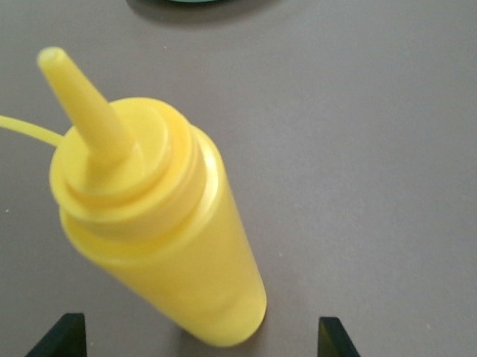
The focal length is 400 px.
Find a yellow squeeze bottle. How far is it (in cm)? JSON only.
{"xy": [158, 231], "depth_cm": 9.4}
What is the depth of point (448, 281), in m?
0.208
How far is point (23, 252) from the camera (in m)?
0.267
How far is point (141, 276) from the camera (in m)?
0.104
